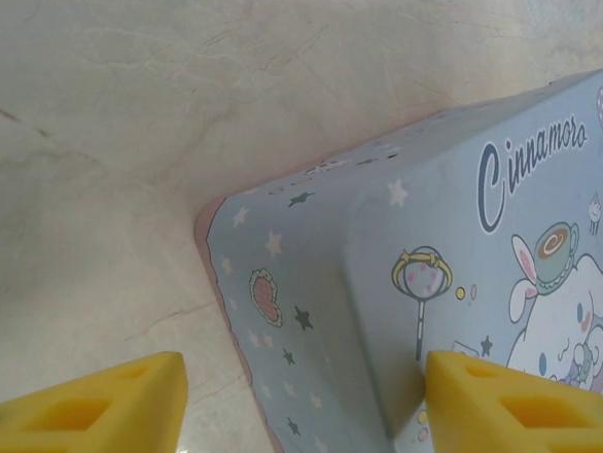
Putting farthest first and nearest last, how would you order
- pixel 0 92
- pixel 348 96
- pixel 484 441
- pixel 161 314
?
1. pixel 348 96
2. pixel 161 314
3. pixel 0 92
4. pixel 484 441

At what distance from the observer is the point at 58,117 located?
0.111 metres

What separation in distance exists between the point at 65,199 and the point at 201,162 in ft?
0.142

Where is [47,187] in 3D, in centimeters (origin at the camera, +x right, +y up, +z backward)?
(-7.0, 1.1, -11.0)

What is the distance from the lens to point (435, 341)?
0.095 meters

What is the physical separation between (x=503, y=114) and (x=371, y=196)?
0.065 meters

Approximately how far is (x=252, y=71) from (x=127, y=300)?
0.299 feet

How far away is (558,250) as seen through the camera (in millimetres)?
137

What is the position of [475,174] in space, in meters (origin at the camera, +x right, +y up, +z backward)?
(0.044, 0.013, -0.101)

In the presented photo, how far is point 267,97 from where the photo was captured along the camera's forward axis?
15.3 cm

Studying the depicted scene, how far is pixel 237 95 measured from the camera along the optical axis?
0.476 feet

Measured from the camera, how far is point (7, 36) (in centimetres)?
10.3

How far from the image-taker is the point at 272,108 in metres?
0.155

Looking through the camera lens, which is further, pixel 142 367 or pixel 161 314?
pixel 161 314

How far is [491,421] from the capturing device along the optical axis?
63 millimetres

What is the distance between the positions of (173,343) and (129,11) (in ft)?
0.347

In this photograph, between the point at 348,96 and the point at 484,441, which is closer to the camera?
the point at 484,441

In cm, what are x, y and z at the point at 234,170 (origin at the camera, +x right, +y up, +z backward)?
(-2.4, 2.0, -14.5)

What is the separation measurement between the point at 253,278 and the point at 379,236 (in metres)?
0.042

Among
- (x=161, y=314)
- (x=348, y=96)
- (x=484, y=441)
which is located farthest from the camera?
(x=348, y=96)

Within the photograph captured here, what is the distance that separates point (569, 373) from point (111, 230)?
0.168 m

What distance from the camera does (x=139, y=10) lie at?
0.405ft
